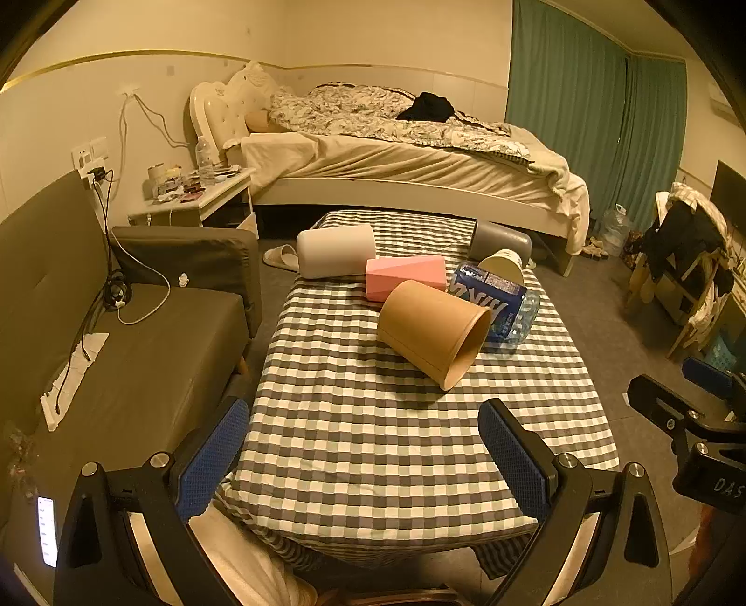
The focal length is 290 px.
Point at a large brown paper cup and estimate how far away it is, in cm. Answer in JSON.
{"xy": [436, 329], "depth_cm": 23.7}
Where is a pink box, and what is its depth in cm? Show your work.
Position in the image: (384, 272)
Endpoints: (366, 280), (446, 276)
Size in pixels = √((446 − 366)² + (280 − 276)²) = 80 px
Real size ≈ 9.5 cm
Depth = focal length × real size ÷ size in pixels = 290 × 9.5 ÷ 80 = 34.4 cm
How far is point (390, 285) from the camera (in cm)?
33.5
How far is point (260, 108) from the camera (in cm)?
138.7
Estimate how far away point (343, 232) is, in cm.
36.7
